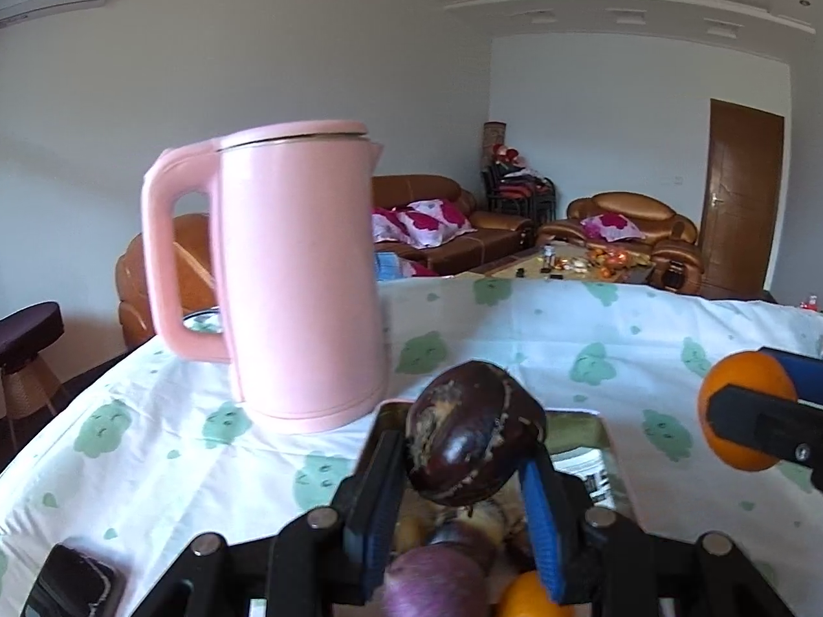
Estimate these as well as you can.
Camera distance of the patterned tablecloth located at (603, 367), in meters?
approx. 0.397 meters
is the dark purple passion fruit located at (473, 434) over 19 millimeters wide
yep
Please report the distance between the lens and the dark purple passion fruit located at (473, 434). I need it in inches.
approx. 3.8 inches
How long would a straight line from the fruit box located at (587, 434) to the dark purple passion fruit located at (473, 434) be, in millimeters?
approx. 181 millimeters
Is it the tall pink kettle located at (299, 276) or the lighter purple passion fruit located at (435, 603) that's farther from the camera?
the tall pink kettle
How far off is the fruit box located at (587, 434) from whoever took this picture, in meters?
approx. 0.253 meters
